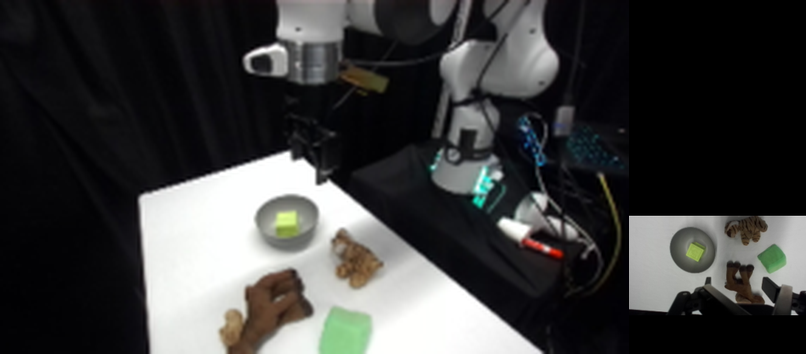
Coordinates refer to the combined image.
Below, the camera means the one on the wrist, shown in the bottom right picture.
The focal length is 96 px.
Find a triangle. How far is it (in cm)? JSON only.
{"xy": [772, 258], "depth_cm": 36.2}
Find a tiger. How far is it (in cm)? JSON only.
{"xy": [747, 228], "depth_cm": 31.8}
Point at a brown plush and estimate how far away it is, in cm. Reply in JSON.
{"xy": [740, 283], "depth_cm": 40.7}
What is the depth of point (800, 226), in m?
0.358
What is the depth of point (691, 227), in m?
0.369
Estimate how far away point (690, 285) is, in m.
0.486
